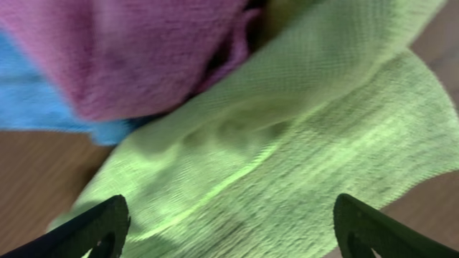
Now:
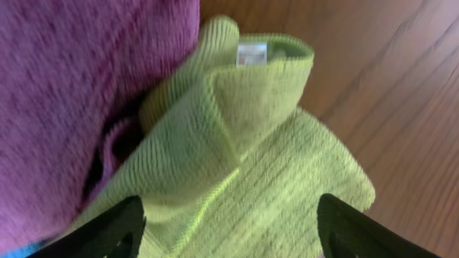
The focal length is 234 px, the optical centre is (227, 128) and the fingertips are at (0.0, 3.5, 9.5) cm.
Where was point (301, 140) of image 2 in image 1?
[405, 81]
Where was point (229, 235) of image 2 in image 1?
[302, 164]
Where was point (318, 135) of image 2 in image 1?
[425, 81]
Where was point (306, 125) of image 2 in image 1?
[415, 67]
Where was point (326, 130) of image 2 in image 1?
[435, 78]
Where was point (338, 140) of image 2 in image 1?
[445, 90]
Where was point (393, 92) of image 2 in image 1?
out of view
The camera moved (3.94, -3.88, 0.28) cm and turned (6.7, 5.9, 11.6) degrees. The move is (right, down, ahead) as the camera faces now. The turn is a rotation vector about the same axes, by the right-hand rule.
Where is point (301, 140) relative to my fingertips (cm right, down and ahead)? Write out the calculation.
Match in image 1: (405, 81)
Lens distortion: small
Without the rotation = (405, 81) rotated by (-6.7, -5.9, -11.6) degrees = (357, 82)
Disparity in y = 82 − 140 = -58 px
Pixels from centre = 82 − 128 = -46 px
Depth = (focal length × move down − pixels from centre × move ahead) / disparity = (234 × (-3.88) − (-46) × 0.28) / (-58) = (-907.92 − (-12.88)) / (-58) = -895.04 / (-58) = 15.4 cm
Right of the camera = (x − centre x) × depth / focal length = (301 − 227) × 15.4 / 234 = 4.9 cm
Down from the camera = (y − centre y) × depth / focal length = (140 − 128) × 15.4 / 234 = 0.8 cm
Offset = (right, down, depth) − fingertips = (4.9, 0.8, 15.4) − (0.0, 3.5, 9.5) = (4.9, -2.7, 5.9) cm
Between the fingers? no
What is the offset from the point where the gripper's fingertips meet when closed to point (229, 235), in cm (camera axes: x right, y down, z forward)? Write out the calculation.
Match in image 1: (302, 164)
Lens distortion: small
Without the rotation = (302, 164) rotated by (-6.7, -5.9, -11.6) degrees = (286, 178)
Disparity in x = 286 − 229 = 57 px
Pixels from centre = 286 − 227 = 59 px
Depth = (focal length × move right − pixels from centre × move ahead) / disparity = (234 × 3.94 − 59 × 0.28) / 57 = (921.96 − 16.52) / 57 = 905.44 / 57 = 15.9 cm
Right of the camera = (x − centre x) × depth / focal length = (229 − 227) × 15.9 / 234 = 0.1 cm
Down from the camera = (y − centre y) × depth / focal length = (235 − 128) × 15.9 / 234 = 7.3 cm
Offset = (right, down, depth) − fingertips = (0.1, 7.3, 15.9) − (0.0, 3.5, 9.5) = (0.1, 3.8, 6.4) cm
Between the fingers? no
